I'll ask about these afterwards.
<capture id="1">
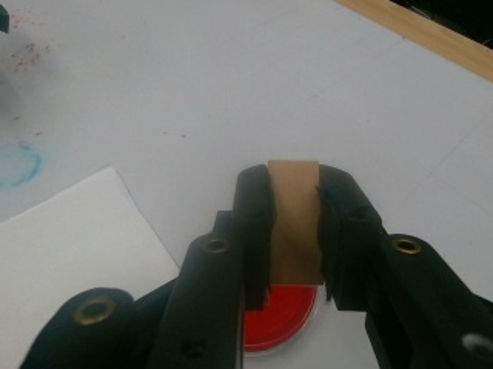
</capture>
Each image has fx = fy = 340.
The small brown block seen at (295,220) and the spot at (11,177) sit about 0.24 metres from each other.
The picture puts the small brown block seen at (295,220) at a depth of 0.10 metres.
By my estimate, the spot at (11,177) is 0.25 metres from the camera.
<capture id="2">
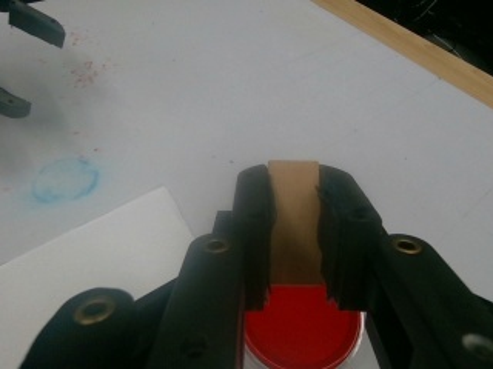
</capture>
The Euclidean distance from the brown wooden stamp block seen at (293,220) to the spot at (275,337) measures 0.12 metres.
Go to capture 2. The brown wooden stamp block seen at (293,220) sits 0.10 metres from the camera.
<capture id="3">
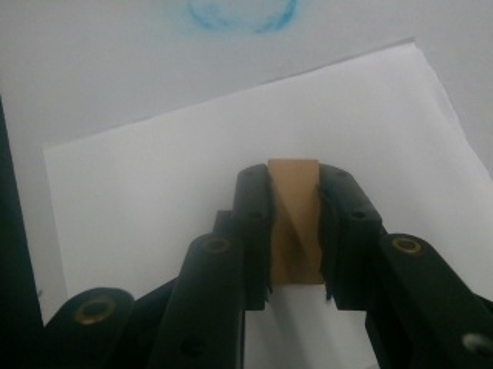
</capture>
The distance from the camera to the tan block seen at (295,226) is 0.09 metres.
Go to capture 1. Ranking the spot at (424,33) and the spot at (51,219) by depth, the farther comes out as the spot at (424,33).
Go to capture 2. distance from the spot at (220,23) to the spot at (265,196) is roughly 0.39 metres
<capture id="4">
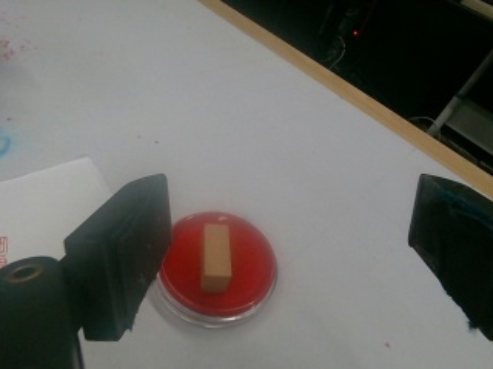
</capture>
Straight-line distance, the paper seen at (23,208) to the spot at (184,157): 0.12 metres.
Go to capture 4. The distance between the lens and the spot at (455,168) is 0.42 metres.
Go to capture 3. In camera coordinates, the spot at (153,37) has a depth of 0.14 metres.
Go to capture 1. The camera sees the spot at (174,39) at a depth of 0.35 metres.
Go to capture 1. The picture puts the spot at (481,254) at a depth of 0.21 metres.
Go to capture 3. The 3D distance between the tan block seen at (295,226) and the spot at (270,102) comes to 0.06 metres.
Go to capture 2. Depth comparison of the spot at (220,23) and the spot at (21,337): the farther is the spot at (220,23).
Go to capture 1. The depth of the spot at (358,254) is 0.08 metres.
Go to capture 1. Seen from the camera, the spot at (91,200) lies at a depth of 0.24 metres.
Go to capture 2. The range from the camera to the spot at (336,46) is 0.40 metres.
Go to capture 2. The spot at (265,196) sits 0.09 metres from the camera.
